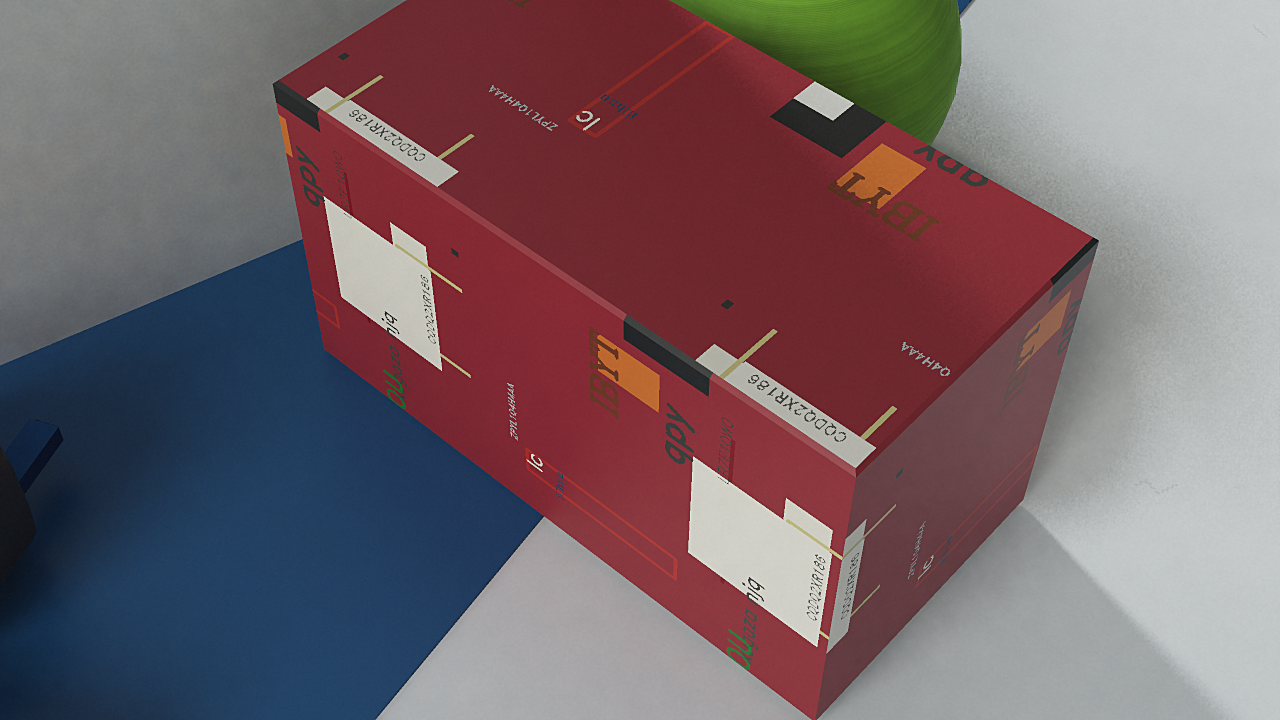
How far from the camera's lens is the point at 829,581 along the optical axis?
0.27 metres

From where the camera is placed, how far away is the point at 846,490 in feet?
0.84

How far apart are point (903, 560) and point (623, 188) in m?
0.08

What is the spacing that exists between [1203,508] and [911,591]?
0.07m

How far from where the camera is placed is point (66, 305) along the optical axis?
35.8cm

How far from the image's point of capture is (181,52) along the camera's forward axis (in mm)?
333

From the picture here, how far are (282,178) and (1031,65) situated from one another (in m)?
0.18

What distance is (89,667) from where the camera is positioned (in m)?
0.31

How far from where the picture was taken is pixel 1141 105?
1.364 ft

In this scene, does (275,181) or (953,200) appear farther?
(275,181)

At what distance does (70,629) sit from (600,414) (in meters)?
0.11

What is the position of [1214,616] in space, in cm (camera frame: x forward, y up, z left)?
(32.2, -4.7, -10.6)

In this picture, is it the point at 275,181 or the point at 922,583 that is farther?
the point at 275,181

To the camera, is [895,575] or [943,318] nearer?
[943,318]

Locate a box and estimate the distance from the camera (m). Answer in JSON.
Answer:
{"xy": [686, 309], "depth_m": 0.272}

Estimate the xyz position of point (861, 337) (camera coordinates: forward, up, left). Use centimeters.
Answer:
(26.9, 0.3, -3.4)

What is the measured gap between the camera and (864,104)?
0.34 metres

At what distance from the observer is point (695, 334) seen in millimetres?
269
